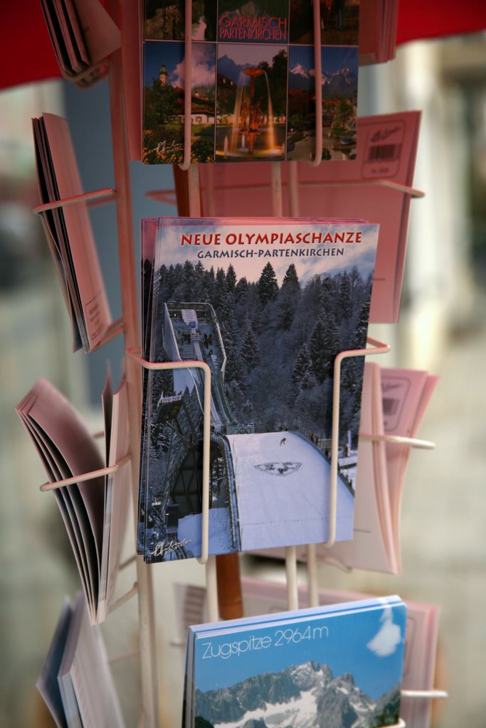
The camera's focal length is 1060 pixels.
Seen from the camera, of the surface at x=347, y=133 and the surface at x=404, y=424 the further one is the surface at x=404, y=424.
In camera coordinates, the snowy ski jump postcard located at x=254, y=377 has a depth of 47.4 centimetres.
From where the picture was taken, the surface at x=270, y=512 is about 48.7 centimetres away.
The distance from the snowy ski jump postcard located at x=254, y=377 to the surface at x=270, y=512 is 6.3 centimetres.
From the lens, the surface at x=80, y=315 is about 48.7 centimetres away.
